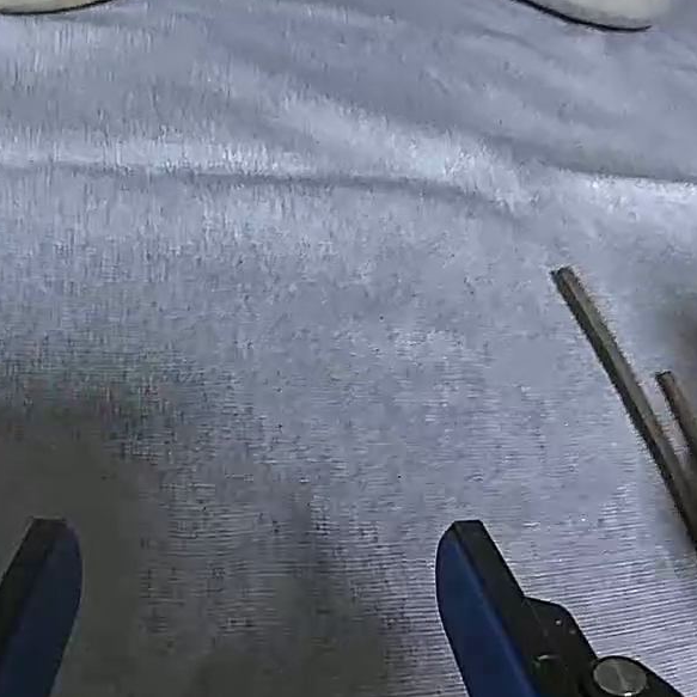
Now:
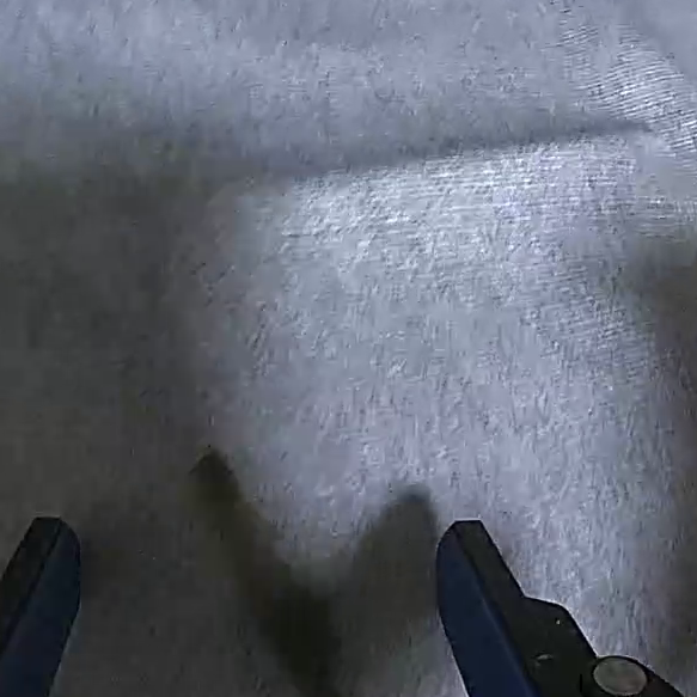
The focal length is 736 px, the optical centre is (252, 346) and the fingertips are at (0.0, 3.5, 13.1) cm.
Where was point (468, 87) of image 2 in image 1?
[643, 155]
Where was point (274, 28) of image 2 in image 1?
[550, 109]
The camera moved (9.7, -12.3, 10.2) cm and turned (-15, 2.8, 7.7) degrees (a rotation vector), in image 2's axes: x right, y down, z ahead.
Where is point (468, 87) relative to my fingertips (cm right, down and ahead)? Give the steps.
In image 1: (643, 155)
Lens distortion: too large to triangulate
Depth ≈ 17.0 cm
Right of the camera ≈ 5.4 cm
Down from the camera ≈ -6.5 cm
Offset = (right, down, depth) - fingertips = (5.4, -6.5, 17.0) - (0.0, 3.5, 13.1) = (5.4, -10.0, 3.9) cm
Between the fingers? no
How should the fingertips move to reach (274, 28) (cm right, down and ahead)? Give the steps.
In image 1: (550, 109)
Lens distortion: too large to triangulate
Depth ≈ 17.0 cm
Right of the camera ≈ 0.5 cm
Down from the camera ≈ -7.9 cm
Offset = (right, down, depth) - fingertips = (0.5, -7.9, 17.0) - (0.0, 3.5, 13.1) = (0.5, -11.4, 3.9) cm
Between the fingers? no
